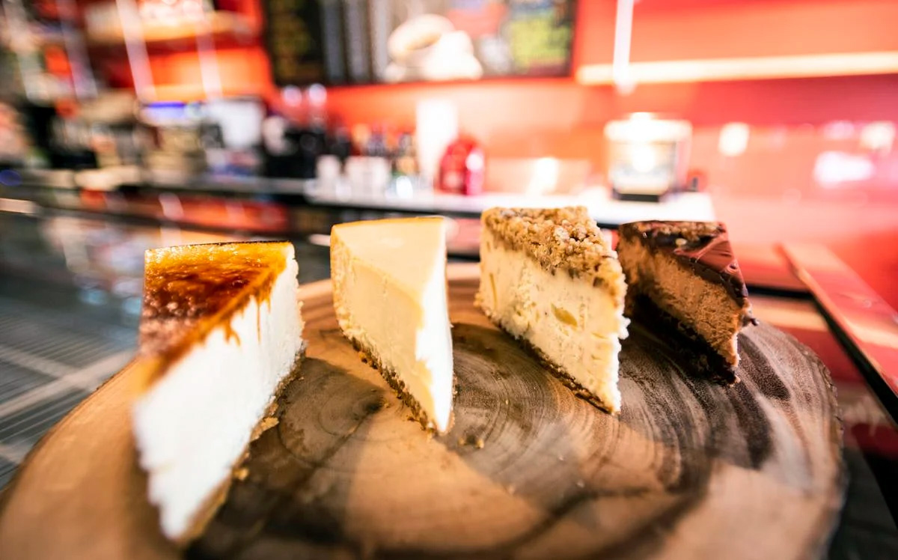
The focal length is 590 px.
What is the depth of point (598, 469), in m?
0.205
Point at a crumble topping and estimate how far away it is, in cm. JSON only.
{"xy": [558, 242], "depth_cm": 26.7}
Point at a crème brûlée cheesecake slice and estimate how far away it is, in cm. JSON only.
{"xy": [210, 368], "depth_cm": 21.1}
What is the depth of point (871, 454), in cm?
20.6
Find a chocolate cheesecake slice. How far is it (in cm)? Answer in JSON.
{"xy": [687, 291], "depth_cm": 27.4}
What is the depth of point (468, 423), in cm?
23.2
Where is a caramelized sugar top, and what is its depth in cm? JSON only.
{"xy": [201, 290], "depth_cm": 22.7}
